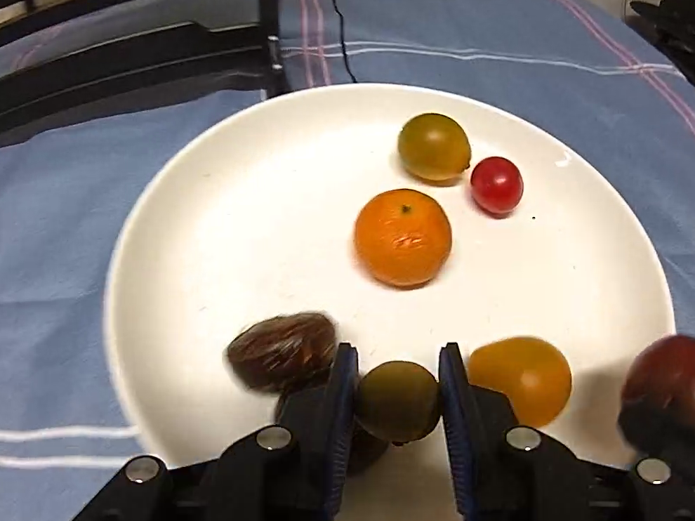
Looking at the mandarin at <402, 237>, how wide is it (mm)? Format: JSON

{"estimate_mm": 43}

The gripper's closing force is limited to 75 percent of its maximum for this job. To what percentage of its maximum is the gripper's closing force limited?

The closing force is limited to 75 percent of its maximum.

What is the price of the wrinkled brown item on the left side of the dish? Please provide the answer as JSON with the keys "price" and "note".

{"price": null, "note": "The price cannot be determined from the photo."}

Test: the red cherry tomato at <497, 185> width greater than 40mm? Format: JSON

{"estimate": false}

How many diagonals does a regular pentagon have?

A regular pentagon has five diagonals.

please estimate depth for the small olive-green fruit at <399, 399>
Use mm. Format: JSON

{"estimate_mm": 111}

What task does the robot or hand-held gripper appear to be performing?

Picking up or placing small produce

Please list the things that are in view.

Plate, mandarin, small tomatoes, wrinkled brown items, blue cloth, gripper jaws

